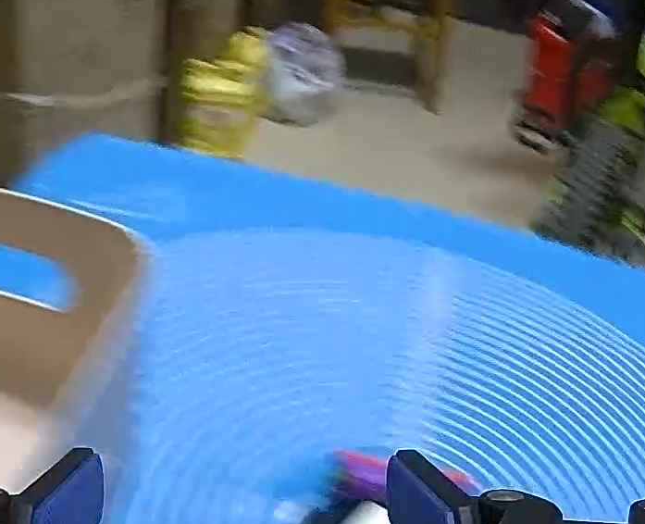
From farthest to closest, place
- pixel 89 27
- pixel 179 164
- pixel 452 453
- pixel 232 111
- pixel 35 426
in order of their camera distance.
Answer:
pixel 232 111, pixel 89 27, pixel 179 164, pixel 452 453, pixel 35 426

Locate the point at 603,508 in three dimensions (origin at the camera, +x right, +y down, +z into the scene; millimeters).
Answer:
(163, 137, 354)

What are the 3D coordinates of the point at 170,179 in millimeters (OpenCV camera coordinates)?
(-131, -73, 589)

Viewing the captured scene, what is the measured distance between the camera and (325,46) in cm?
183.0

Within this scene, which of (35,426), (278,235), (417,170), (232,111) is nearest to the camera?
(35,426)

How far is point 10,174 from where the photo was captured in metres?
1.00

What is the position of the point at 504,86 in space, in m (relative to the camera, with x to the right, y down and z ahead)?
(0.673, -0.643, 2.425)

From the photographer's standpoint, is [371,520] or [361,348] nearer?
[371,520]

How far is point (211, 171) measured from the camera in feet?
1.99

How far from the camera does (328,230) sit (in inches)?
21.83

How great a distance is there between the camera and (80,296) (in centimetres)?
31.6

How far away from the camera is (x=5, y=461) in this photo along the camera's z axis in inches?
12.52

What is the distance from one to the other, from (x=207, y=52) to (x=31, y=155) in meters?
0.71

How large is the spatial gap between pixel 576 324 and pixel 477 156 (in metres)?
1.41

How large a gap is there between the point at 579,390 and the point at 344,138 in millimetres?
1438

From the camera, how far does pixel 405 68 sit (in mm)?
2386

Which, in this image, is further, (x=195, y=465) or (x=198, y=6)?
(x=198, y=6)

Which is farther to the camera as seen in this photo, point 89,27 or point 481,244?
point 89,27

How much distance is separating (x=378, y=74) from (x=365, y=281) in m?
1.90

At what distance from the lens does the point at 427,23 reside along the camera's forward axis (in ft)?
6.73

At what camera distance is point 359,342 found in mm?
447

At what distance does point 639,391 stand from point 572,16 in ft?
6.13

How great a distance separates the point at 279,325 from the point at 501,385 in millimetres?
149
